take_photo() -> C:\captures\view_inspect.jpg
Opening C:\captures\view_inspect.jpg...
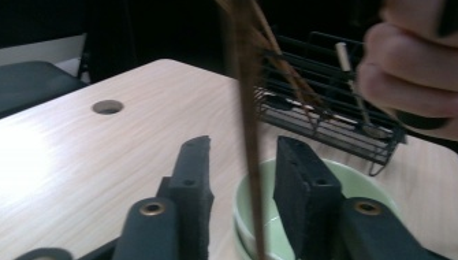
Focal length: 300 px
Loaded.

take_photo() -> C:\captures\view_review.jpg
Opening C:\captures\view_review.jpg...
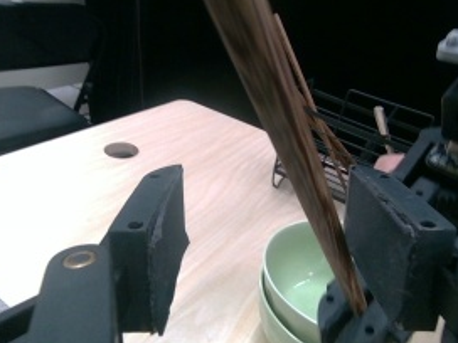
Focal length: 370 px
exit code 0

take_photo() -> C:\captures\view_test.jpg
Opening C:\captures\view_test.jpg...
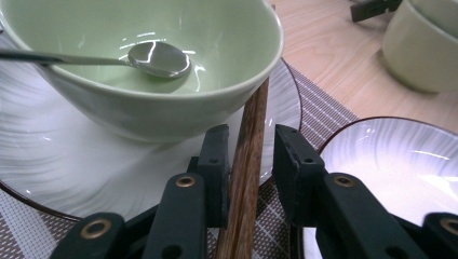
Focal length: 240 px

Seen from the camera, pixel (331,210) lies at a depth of 6.3 cm.
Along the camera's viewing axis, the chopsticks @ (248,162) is 9.1 cm out.
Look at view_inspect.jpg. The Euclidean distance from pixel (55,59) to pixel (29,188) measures 140.6 cm.
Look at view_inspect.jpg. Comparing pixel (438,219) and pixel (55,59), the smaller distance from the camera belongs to pixel (438,219).
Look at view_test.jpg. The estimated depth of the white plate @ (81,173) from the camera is 12.8 cm.
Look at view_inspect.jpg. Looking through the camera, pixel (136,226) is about 6.2 cm away.
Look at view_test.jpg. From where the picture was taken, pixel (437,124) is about 23.2 cm away.
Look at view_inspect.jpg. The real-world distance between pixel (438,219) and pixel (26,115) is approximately 56.9 cm.
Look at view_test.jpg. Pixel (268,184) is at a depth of 15.1 cm.
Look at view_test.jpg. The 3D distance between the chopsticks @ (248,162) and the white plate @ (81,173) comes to 9.6 cm.
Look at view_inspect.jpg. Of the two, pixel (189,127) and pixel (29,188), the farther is pixel (189,127).
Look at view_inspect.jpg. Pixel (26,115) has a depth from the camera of 42.8 cm.
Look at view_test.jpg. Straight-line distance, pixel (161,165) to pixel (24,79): 9.5 cm.
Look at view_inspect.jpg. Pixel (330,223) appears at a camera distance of 7.8 cm.
